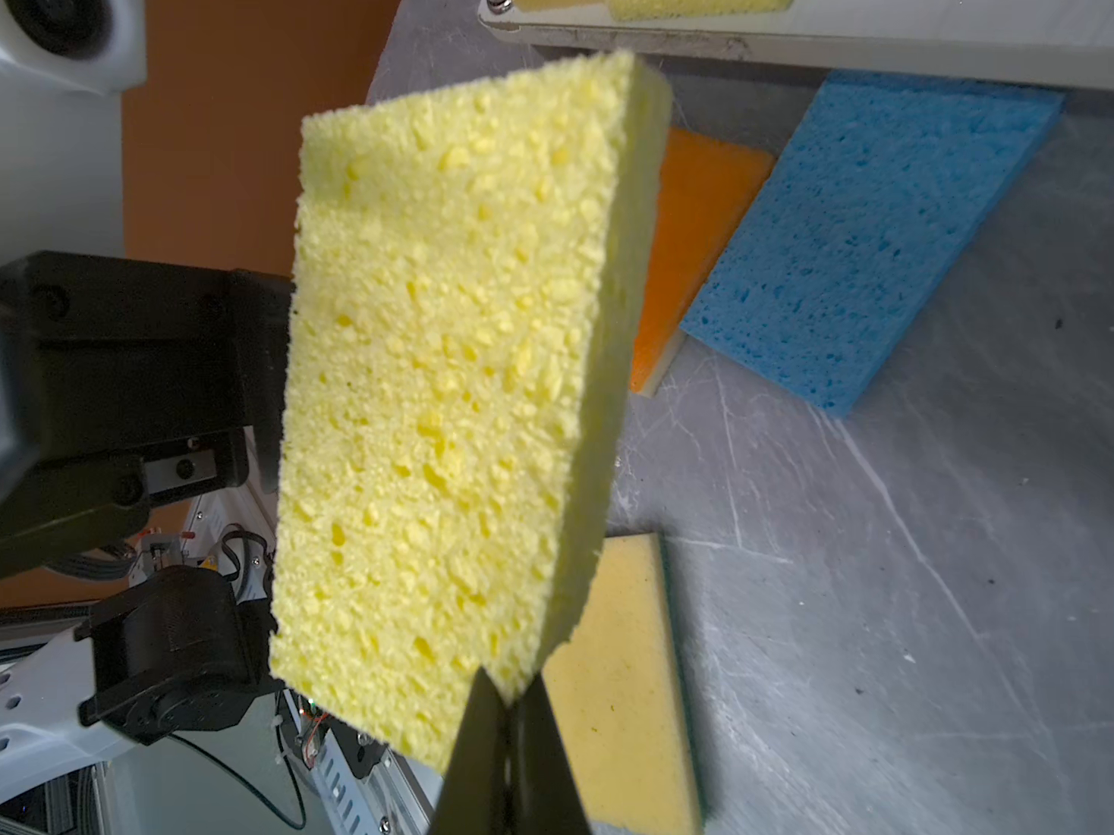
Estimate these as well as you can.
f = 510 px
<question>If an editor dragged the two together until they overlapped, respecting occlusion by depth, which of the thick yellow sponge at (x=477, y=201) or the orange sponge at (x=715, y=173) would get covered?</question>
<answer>the orange sponge</answer>
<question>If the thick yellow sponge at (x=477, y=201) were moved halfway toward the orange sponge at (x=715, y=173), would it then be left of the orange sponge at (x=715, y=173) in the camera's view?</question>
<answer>yes</answer>
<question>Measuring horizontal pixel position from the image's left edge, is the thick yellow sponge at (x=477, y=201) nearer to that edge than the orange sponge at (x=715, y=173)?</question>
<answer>yes</answer>
